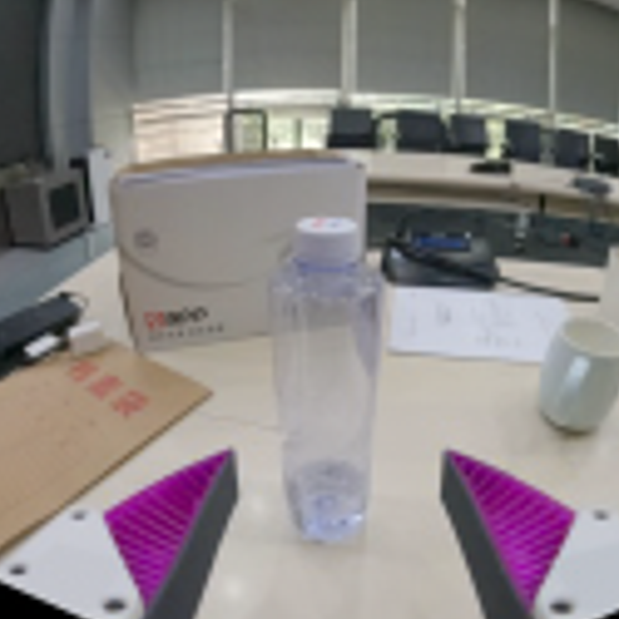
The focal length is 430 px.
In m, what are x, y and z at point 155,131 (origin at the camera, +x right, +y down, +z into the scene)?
(-1.939, -2.173, 4.799)

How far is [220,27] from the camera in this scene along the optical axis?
425.6 cm

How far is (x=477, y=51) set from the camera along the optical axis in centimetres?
436.5

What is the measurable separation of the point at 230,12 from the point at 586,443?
5.436 meters

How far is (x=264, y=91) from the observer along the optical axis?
466.0 cm

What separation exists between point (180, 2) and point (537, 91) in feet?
15.298

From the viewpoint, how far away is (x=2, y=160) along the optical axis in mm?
3065

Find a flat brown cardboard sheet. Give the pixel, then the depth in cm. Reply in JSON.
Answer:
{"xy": [37, 438], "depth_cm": 37.9}

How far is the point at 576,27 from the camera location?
158.11 inches

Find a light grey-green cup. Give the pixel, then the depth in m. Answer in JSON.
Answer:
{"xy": [586, 373], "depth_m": 0.342}

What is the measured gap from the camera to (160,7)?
408.8 cm

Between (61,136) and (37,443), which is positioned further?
(61,136)

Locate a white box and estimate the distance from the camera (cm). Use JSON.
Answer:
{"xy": [245, 240], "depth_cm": 51.4}

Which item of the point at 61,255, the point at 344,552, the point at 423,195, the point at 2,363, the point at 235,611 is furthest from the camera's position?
the point at 61,255

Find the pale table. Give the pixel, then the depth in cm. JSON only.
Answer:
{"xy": [344, 596], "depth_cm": 25.5}

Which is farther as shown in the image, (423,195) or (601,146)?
(601,146)

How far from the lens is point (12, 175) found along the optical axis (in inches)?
128.49

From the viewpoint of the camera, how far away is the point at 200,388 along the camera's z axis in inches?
18.56

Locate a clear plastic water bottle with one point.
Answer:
(329,373)

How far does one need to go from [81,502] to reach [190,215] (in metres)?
0.334

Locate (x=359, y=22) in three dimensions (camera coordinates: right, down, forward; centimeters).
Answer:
(51.9, -338.5, 427.0)

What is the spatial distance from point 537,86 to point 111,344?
19.228ft
